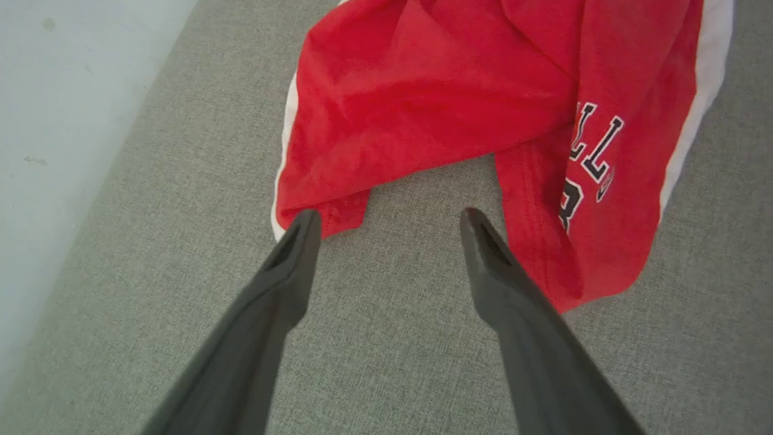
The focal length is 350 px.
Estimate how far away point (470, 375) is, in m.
0.175
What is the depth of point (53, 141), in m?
0.313
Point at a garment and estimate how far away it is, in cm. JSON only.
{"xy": [523, 44], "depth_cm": 17.8}
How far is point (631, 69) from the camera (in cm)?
15.2
